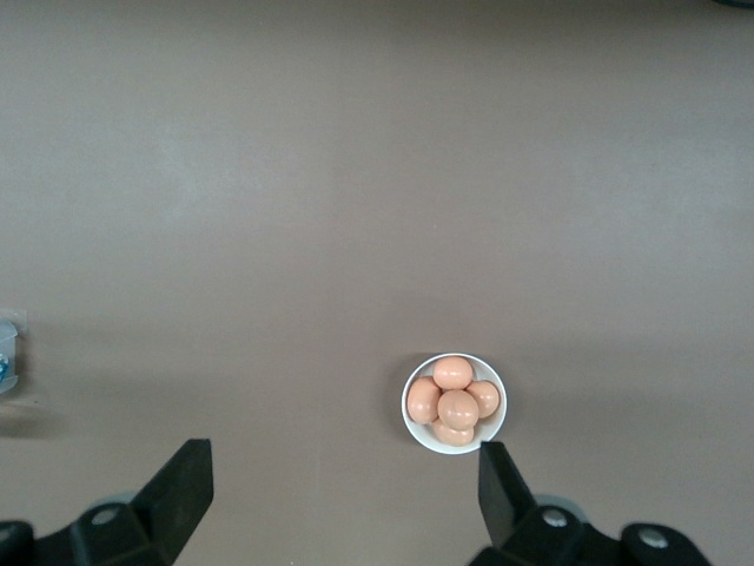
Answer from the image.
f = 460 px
Q1. How deep is the egg located at 422,397 relative to the fingertips, in the gripper's pointing direction? Reply in plain English.
A1. Roughly 13.4 inches.

Q2. Exercise: find the lateral displacement from the fingertips to the egg located at 422,397. Reply in plain English.
A2. Close to 2.4 inches right.

